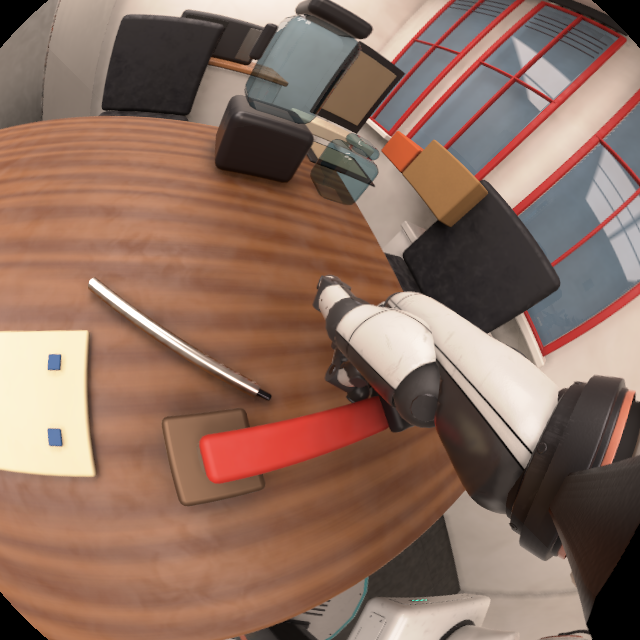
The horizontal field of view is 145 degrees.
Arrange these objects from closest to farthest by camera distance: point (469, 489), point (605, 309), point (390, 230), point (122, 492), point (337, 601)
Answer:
point (469, 489) → point (122, 492) → point (337, 601) → point (605, 309) → point (390, 230)

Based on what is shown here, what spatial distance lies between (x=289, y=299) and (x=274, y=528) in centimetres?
27.6

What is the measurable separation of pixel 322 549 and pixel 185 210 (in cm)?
47.2

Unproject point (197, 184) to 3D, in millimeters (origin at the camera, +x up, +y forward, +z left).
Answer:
(232, 355, 210)

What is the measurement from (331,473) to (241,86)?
1.563 metres

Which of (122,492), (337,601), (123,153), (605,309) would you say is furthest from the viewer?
(605,309)

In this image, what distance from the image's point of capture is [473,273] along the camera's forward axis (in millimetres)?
794

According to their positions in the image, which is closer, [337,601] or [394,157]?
[337,601]

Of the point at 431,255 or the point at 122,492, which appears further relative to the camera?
the point at 431,255

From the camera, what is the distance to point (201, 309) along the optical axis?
0.264 m

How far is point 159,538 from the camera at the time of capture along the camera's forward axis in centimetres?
12.9

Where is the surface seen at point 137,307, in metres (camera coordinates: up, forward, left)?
(0.013, 0.223, 0.196)

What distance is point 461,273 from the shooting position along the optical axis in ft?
2.740

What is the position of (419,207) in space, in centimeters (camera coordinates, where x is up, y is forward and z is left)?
(67.6, 133.8, -59.8)

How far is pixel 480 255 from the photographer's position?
2.508 ft

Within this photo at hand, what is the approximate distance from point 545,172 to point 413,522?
139.9 centimetres

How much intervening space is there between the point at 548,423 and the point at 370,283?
418mm

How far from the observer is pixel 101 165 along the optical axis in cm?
26.3

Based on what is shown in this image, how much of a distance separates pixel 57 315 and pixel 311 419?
0.915 feet

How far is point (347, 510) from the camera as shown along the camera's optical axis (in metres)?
0.229

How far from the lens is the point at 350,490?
0.800 ft

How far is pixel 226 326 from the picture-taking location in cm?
27.1

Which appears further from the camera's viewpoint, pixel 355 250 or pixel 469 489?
pixel 355 250
